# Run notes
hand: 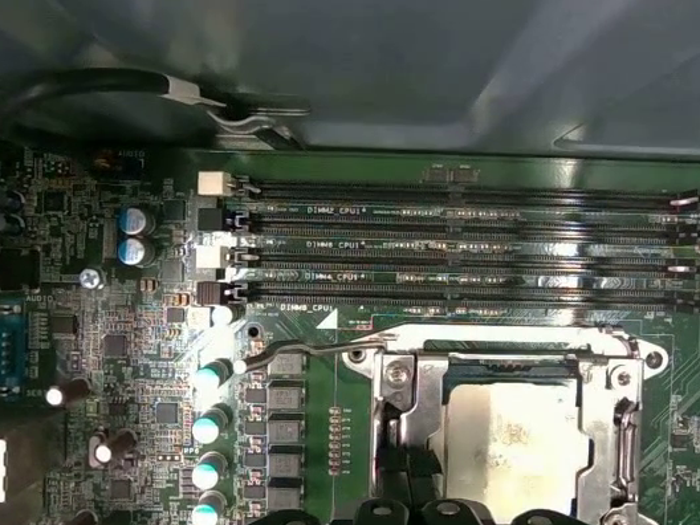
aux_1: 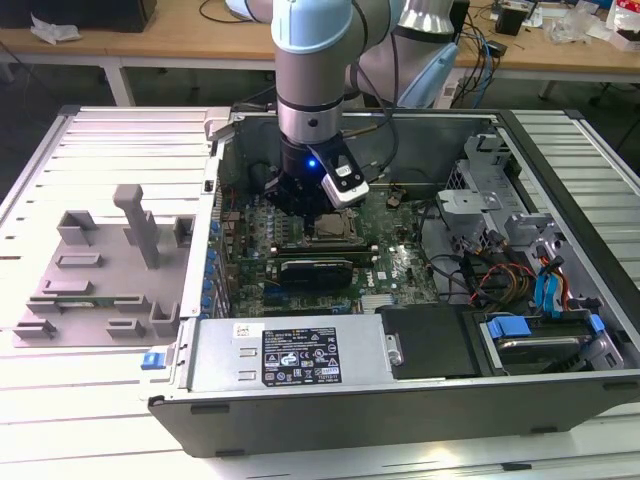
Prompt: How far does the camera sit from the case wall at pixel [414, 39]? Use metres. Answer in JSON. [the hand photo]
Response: {"estimate_m": 0.095}

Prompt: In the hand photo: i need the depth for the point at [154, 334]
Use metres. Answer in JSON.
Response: {"estimate_m": 0.167}

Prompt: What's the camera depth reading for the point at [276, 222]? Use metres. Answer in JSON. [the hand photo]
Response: {"estimate_m": 0.163}

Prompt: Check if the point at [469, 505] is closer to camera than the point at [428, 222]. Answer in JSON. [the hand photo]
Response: {"estimate": true}

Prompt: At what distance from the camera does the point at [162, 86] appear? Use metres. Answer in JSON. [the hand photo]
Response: {"estimate_m": 0.117}

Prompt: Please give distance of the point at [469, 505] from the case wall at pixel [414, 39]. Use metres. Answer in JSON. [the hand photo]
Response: {"estimate_m": 0.101}

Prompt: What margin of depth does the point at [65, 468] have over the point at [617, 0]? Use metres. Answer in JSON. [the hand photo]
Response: {"estimate_m": 0.095}

